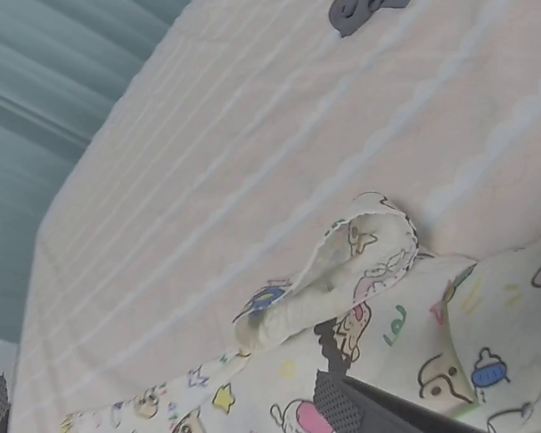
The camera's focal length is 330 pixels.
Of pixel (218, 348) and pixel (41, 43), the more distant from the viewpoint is pixel (41, 43).
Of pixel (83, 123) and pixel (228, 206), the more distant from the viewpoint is pixel (83, 123).
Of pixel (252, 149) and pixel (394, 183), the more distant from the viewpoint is pixel (252, 149).
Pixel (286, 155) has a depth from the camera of 337 mm.
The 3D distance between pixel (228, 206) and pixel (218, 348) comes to 153 mm.
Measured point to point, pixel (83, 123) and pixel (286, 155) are 1184 mm apart.
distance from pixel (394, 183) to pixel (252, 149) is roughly 178 mm
